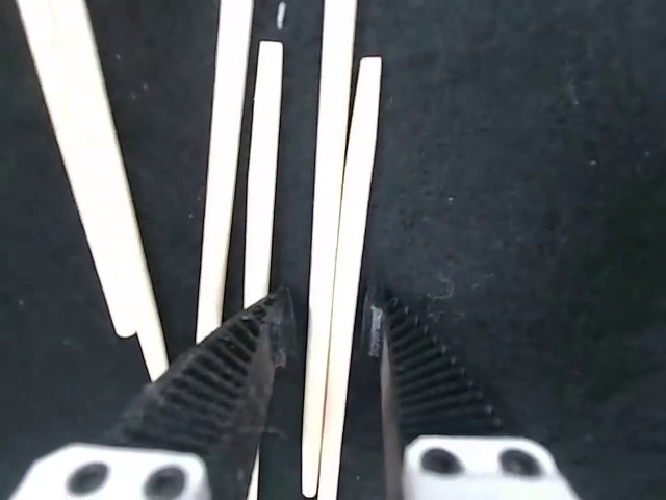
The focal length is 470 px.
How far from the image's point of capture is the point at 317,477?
0.145 meters

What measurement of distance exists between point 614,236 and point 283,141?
79mm

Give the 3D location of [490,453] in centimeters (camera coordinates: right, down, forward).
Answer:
(2.6, 3.3, 7.6)

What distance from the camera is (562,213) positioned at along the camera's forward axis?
0.107 m

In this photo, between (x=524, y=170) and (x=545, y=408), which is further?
(x=545, y=408)

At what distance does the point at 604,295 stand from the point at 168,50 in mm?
114

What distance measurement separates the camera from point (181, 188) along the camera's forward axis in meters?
0.107

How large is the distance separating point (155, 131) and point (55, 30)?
0.085 feet

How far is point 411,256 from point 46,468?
0.267 feet

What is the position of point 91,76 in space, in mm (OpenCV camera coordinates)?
(-48, -34, 97)

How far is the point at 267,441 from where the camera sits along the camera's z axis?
0.460 feet

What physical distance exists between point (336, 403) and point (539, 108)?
0.090 meters

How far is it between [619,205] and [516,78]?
0.039 metres

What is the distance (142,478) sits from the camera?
0.235 feet

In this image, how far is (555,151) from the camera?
0.101 meters

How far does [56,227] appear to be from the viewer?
11.2 centimetres

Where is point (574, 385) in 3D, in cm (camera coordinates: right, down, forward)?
(6.8, 3.9, 12.9)

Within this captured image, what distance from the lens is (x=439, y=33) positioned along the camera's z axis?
9.2cm

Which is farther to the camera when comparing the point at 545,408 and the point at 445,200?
the point at 545,408

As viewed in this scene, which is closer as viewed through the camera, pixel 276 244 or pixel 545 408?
pixel 276 244

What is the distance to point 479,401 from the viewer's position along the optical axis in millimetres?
89
